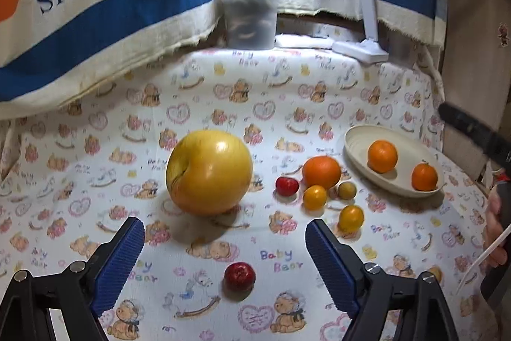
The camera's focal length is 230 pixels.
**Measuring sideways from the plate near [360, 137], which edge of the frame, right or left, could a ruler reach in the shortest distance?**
Right

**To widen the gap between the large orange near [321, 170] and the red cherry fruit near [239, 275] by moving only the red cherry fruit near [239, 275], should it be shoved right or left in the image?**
Left

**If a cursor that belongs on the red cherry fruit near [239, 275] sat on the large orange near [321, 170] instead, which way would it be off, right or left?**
Right

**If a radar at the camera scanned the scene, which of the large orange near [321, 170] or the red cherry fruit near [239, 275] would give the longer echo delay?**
The large orange

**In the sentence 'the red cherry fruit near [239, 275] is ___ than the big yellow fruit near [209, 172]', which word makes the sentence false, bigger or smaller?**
Bigger

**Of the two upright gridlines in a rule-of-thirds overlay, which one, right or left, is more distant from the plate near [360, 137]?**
Left

